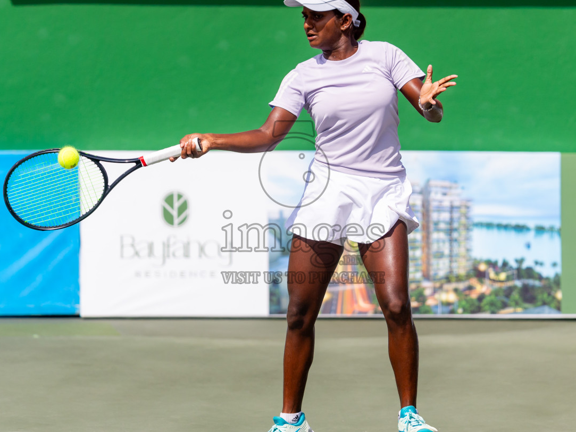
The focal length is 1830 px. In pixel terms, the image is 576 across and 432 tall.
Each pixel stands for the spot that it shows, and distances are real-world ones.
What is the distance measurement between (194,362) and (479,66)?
540 cm

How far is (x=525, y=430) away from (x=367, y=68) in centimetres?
214

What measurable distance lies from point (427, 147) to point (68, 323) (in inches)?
141

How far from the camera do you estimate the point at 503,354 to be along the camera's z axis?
1211 cm

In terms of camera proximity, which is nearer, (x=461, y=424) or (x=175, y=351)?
(x=461, y=424)

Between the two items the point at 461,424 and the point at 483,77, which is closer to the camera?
the point at 461,424

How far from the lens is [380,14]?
15833 millimetres

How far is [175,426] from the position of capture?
331 inches

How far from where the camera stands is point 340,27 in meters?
7.17

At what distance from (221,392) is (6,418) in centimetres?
159

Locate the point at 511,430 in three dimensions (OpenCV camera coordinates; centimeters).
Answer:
(102, 98, 836)

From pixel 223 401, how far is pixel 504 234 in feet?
19.3

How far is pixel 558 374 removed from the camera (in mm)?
10807

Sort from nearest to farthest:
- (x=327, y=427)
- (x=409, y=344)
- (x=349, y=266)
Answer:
(x=409, y=344)
(x=327, y=427)
(x=349, y=266)

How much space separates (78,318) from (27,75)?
2330 millimetres

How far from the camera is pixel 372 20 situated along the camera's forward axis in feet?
52.0

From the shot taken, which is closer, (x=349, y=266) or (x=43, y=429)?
(x=43, y=429)

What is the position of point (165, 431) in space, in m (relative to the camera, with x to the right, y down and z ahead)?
(-0.55, 0.96, 8.20)

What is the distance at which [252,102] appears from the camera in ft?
52.4

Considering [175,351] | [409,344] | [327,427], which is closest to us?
[409,344]

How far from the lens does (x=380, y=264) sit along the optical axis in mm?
6936

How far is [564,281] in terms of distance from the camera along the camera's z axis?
1486 cm

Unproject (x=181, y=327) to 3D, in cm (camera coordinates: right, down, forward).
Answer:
(-82, 86, 1407)
